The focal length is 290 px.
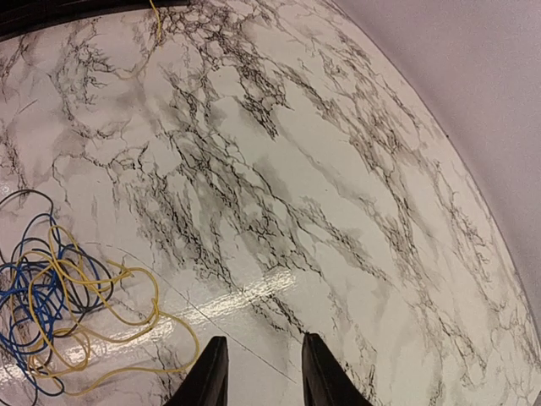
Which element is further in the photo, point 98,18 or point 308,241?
point 98,18

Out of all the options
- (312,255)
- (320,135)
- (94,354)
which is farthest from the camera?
(320,135)

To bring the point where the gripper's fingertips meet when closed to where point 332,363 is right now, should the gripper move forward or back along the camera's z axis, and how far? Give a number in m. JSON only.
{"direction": "back", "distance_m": 0.021}

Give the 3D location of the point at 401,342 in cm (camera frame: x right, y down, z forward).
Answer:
(14.1, 14.4, 25.0)

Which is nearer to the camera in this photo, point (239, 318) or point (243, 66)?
point (239, 318)

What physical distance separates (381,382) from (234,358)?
0.146 metres

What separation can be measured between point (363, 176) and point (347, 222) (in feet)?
0.221

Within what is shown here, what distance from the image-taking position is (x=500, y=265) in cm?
34.0

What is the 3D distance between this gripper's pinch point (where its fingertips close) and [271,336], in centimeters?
14.5

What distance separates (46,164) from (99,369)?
19.4cm

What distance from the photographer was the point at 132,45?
0.324 meters

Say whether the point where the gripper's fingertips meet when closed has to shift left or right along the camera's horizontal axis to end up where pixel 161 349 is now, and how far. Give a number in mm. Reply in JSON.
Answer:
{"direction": "left", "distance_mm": 80}

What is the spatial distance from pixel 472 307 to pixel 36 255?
19.08 inches

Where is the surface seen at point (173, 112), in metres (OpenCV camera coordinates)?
(-0.096, -0.095, 0.293)

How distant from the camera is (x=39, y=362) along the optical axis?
0.160m

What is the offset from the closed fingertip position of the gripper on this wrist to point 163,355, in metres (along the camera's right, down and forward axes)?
(-0.079, 0.069, 0.102)

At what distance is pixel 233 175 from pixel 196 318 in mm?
137

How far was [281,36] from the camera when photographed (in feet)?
1.341

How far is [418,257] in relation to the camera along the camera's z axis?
0.299 metres

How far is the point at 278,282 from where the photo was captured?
0.808 ft

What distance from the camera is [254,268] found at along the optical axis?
9.71 inches

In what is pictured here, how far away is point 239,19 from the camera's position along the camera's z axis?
1.327 feet

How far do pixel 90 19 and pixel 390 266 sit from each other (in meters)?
0.529

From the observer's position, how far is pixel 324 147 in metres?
0.327

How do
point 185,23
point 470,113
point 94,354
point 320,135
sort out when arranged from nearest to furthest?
1. point 94,354
2. point 320,135
3. point 185,23
4. point 470,113

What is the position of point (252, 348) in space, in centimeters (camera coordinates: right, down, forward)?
(-0.9, 12.1, 21.6)

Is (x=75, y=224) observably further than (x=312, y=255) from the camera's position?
No
